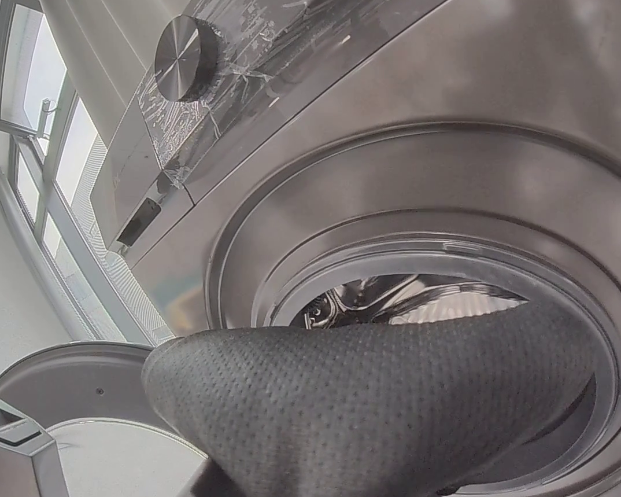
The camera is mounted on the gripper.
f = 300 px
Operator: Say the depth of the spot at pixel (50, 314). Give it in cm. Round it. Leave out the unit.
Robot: 268
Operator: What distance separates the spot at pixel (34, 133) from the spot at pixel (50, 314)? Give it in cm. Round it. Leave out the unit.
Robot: 207
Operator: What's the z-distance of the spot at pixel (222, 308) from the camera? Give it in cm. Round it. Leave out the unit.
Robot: 31
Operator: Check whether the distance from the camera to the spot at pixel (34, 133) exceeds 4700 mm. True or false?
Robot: False.
